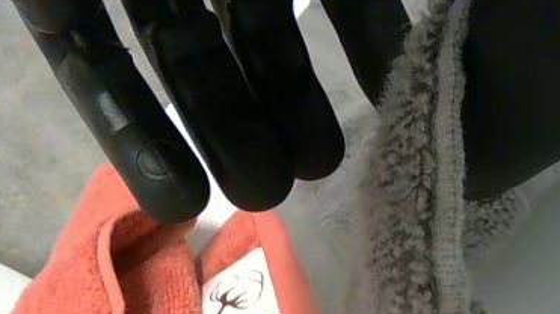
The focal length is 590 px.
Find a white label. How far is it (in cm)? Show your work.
Pixel: (239, 296)
Edges: (202, 306), (272, 285)
Size in pixels = sqrt((272 - 202)^2 + (306 - 285)^2) = 73 px
Real size ≈ 3.2 cm
Depth = focal length * real size / size in pixels = 590 * 3.2 / 73 = 25.9 cm
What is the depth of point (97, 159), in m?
0.609
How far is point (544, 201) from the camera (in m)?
0.166
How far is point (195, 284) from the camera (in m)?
0.264
